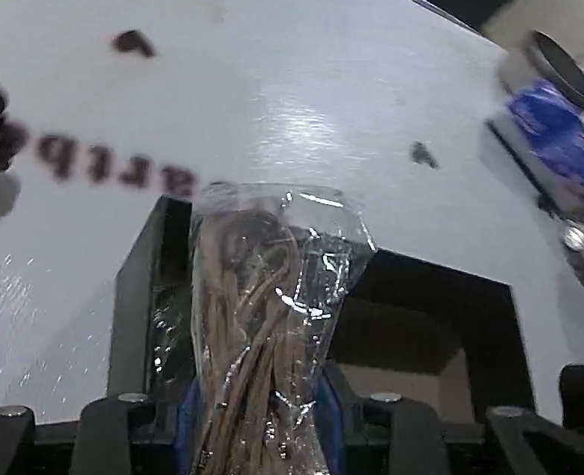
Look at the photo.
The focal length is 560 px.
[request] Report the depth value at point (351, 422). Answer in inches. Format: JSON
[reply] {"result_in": 4.2}
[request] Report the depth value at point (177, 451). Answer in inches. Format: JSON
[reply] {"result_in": 3.8}
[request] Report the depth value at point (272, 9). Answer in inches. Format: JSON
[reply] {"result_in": 17.2}
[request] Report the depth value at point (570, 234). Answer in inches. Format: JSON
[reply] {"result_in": 19.0}
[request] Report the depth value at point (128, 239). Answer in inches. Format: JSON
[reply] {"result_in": 10.7}
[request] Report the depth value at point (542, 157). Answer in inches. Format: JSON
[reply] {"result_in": 19.4}
